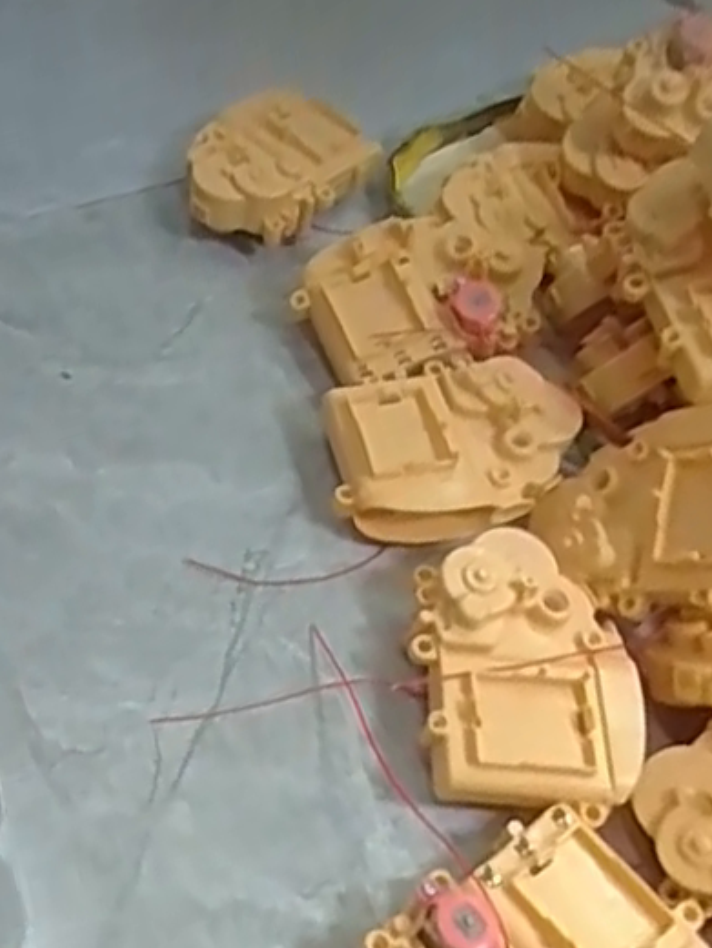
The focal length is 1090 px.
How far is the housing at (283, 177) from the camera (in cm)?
53.1
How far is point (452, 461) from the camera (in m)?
0.422
